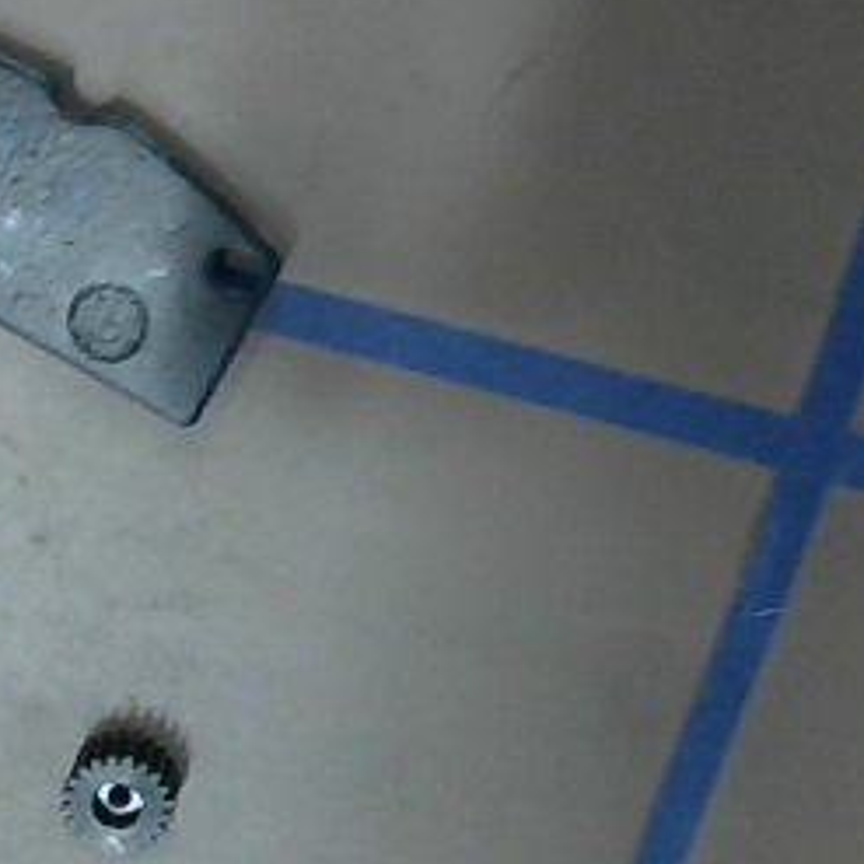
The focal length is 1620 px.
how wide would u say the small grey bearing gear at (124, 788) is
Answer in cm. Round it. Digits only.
2
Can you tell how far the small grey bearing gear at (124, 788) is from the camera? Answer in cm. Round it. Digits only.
31
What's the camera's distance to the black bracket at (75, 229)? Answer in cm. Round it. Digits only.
28
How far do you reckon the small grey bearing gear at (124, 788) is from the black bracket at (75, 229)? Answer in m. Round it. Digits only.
0.11
